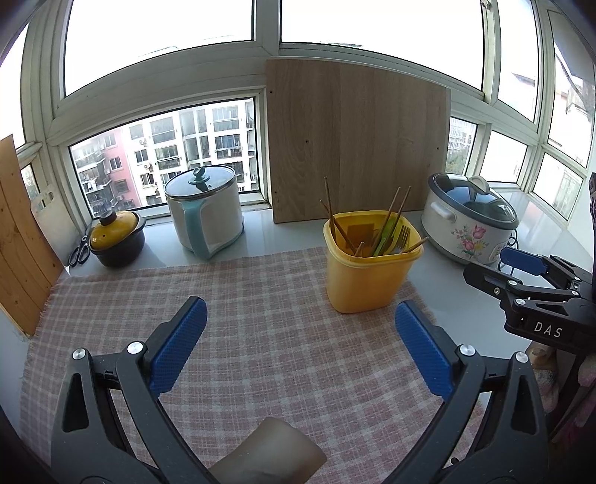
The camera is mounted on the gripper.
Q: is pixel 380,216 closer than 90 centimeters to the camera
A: Yes.
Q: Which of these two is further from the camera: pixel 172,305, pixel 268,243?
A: Pixel 268,243.
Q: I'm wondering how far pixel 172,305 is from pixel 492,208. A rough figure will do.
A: 74 centimeters.
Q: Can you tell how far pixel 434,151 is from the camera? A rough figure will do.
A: 58 centimeters.
